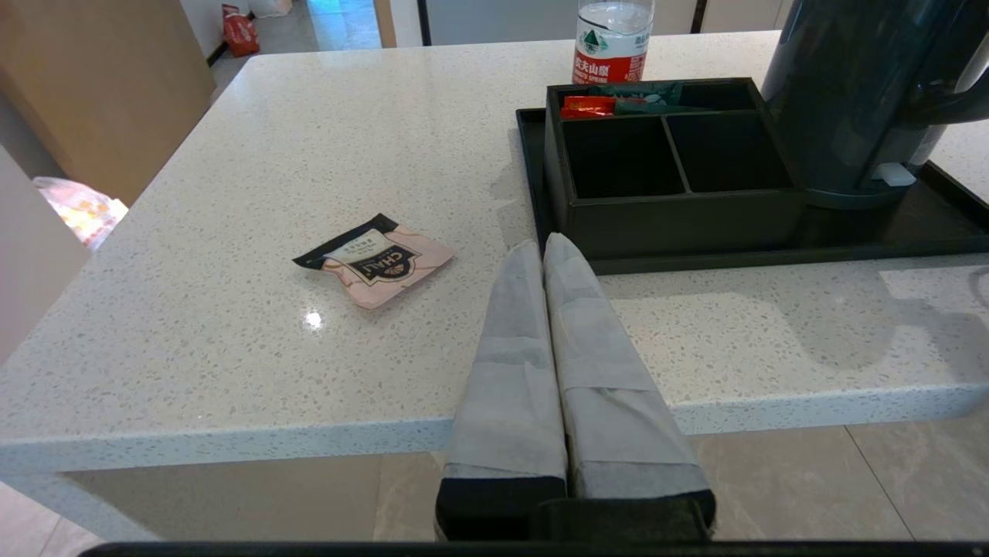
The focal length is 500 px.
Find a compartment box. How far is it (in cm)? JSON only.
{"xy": [671, 182], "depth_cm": 34.6}
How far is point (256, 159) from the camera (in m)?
0.50
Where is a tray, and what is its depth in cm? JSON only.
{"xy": [936, 225], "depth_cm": 39.2}
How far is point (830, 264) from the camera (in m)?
0.37
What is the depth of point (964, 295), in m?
0.35
